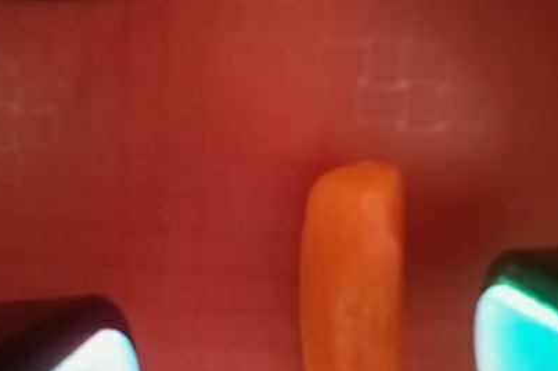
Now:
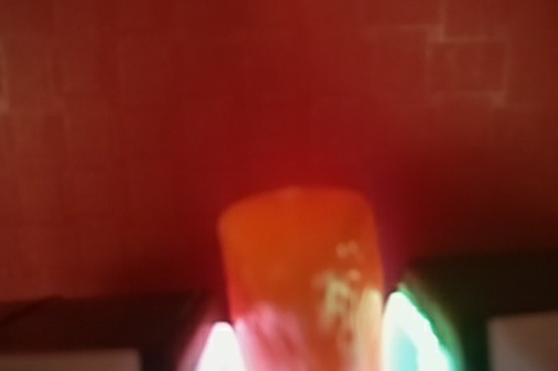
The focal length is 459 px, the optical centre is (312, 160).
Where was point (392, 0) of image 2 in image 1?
[404, 67]
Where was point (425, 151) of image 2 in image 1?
[419, 157]
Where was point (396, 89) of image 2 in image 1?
[404, 118]
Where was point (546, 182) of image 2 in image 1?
[491, 179]
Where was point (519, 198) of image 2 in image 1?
[475, 189]
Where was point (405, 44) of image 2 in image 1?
[410, 93]
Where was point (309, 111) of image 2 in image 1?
[351, 129]
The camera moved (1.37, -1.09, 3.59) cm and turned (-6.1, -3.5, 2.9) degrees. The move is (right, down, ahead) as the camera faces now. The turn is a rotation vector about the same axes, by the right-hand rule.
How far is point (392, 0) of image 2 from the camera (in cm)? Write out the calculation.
Same point in image 1: (404, 67)
Lens distortion: small
Corrected for the turn = (404, 67) rotated by (6.1, 3.5, -2.9) degrees = (430, 8)
Parallax in x = 430 − 392 = 38 px
Pixels from centre = 430 − 312 = 118 px
Depth = (focal length × move right − pixels from centre × move ahead) / parallax = (459 × 1.37 − 118 × 3.59) / 38 = (628.83 − 423.62) / 38 = 205.21 / 38 = 5.4 cm
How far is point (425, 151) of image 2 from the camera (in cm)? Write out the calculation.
Same point in image 1: (419, 157)
Lens distortion: small
Corrected for the turn = (419, 157) rotated by (6.1, 3.5, -2.9) degrees = (448, 101)
Parallax in y = 101 − 151 = -50 px
Pixels from centre = 101 − 160 = -59 px
Depth = (focal length × move down − pixels from centre × move ahead) / parallax = (459 × (-1.09) − (-59) × 3.59) / (-50) = (-500.31 − (-211.81)) / (-50) = -288.5 / (-50) = 5.8 cm
